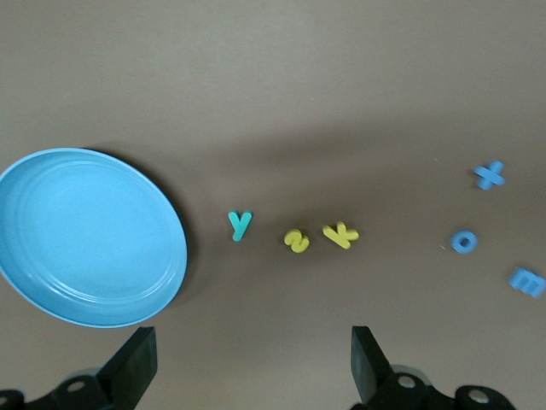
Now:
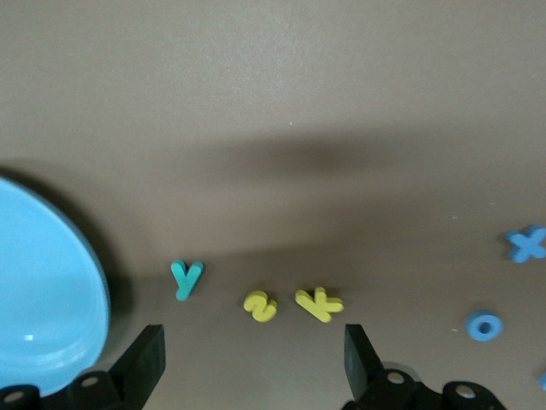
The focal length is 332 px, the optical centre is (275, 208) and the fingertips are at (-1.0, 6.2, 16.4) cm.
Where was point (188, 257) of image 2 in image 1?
[239, 207]
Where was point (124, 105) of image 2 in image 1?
[189, 95]
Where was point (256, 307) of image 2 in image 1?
[294, 241]
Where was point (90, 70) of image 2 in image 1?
[163, 70]
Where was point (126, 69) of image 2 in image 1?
[190, 68]
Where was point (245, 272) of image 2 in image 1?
[283, 215]
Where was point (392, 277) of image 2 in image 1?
[393, 209]
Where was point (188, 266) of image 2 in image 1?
[240, 214]
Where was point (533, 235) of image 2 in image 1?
[493, 167]
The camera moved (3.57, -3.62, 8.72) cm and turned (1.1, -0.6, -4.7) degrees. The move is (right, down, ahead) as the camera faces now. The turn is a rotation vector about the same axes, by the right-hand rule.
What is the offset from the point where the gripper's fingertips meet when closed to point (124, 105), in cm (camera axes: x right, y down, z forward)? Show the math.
Match in image 1: (189, 95)
Lens distortion: small
Corrected for the turn = (189, 95) rotated by (-1.1, 0.6, 4.7) degrees = (202, 96)
Shift in x = 202 − 124 = 78 px
Pixels from centre = 202 − 275 = -73 px
Depth = (focal length × move right − pixels from centre × move ahead) / shift = (332 × 3.57 − (-73) × 8.72) / 78 = (1185.24 − (-636.56)) / 78 = 1821.8 / 78 = 23.4 cm
Right of the camera ≈ -10.8 cm
Down from the camera ≈ -7.4 cm
From the fingertips = (right, down, depth) − fingertips = (-10.8, -7.4, 23.4) − (-1.0, 6.2, 16.4) = (-9.8, -13.6, 7.0) cm
If I closed now, would that point be between the fingertips? no
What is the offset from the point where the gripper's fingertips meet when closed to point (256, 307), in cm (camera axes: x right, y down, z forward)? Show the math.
Match in image 1: (294, 241)
Lens distortion: small
Corrected for the turn = (294, 241) rotated by (-1.1, 0.6, 4.7) degrees = (294, 249)
Shift in y = 249 − 307 = -58 px
Pixels from centre = 249 − 208 = 41 px
Depth = (focal length × move down − pixels from centre × move ahead) / shift = (332 × (-3.62) − 41 × 8.72) / (-58) = (-1201.84 − 357.52) / (-58) = -1559.36 / (-58) = 26.9 cm
Right of the camera = (x − centre x) × depth / focal length = (256 − 275) × 26.9 / 332 = -1.5 cm
Down from the camera = (y − centre y) × depth / focal length = (307 − 208) × 26.9 / 332 = 8.0 cm
From the fingertips = (right, down, depth) − fingertips = (-1.5, 8.0, 26.9) − (-1.0, 6.2, 16.4) = (-0.5, 1.8, 10.5) cm
If I closed now, would that point be between the fingertips? no
